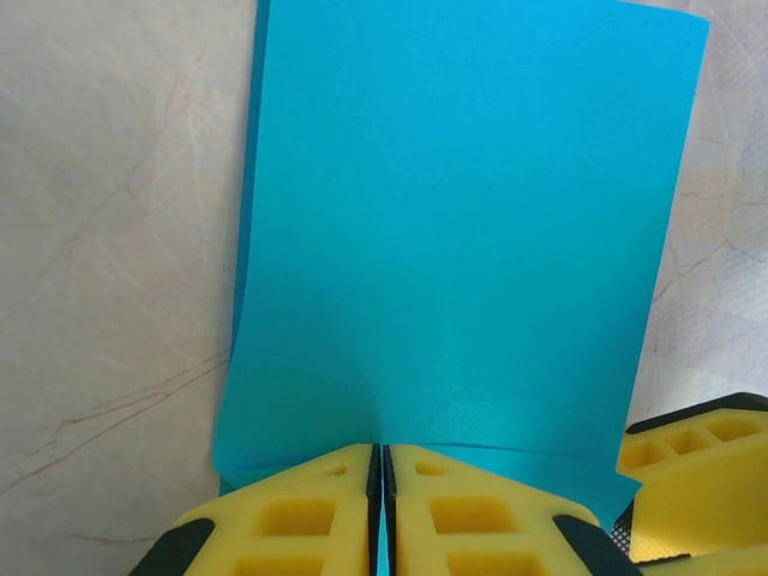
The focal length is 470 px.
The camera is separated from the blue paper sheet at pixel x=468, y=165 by 88 millimeters.
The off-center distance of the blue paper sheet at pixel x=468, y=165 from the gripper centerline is 16 millimeters to the right.
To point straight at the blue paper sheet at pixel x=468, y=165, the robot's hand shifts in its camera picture up.
